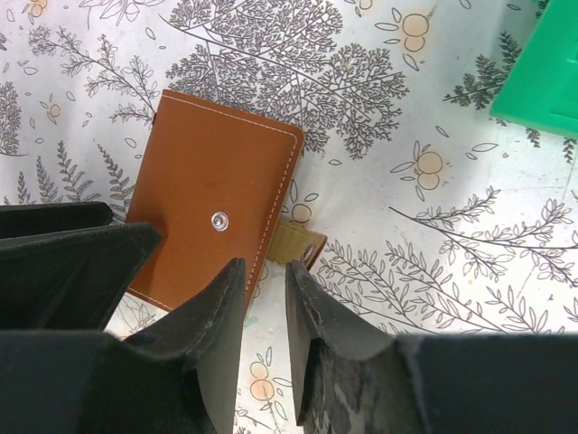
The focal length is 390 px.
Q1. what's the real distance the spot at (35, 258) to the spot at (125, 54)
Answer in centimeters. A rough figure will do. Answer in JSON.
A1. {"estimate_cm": 13}

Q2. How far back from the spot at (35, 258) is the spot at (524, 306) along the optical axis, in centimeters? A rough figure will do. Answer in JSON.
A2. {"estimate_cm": 3}

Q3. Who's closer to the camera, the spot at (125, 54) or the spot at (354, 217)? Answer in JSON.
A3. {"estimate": "spot at (354, 217)"}

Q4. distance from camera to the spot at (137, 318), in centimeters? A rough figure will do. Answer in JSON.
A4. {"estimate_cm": 22}

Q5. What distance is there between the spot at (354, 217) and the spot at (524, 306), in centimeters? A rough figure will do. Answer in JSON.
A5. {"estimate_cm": 8}

